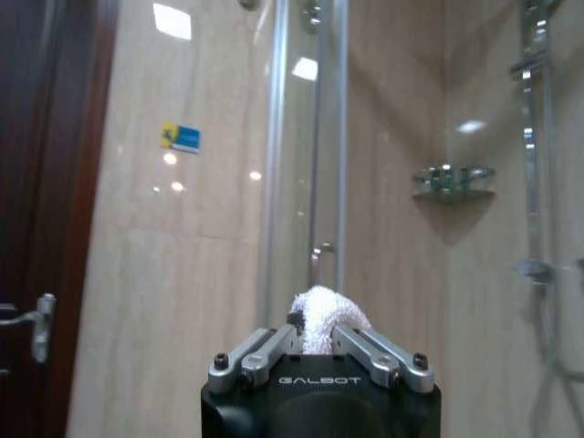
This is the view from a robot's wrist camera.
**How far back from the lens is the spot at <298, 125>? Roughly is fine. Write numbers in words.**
One hundred eleven centimetres.

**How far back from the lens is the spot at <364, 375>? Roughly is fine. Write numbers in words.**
Fourteen centimetres.

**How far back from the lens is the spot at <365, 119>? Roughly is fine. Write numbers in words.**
One hundred twenty-five centimetres.

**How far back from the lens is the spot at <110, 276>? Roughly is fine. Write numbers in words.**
Eighty-seven centimetres.

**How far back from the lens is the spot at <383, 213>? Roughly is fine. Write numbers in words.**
One hundred twenty-three centimetres.

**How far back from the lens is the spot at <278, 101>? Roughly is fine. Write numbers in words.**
One hundred nine centimetres.

